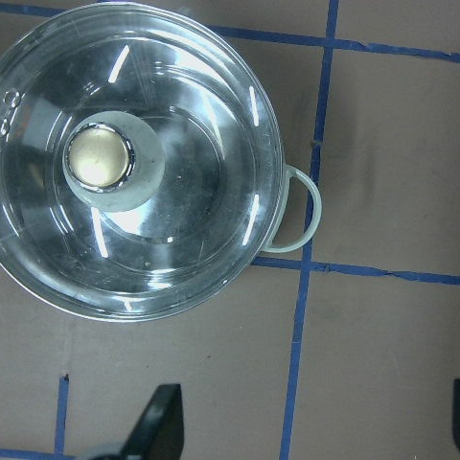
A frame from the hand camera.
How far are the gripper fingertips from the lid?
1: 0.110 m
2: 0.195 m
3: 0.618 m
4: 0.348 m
2
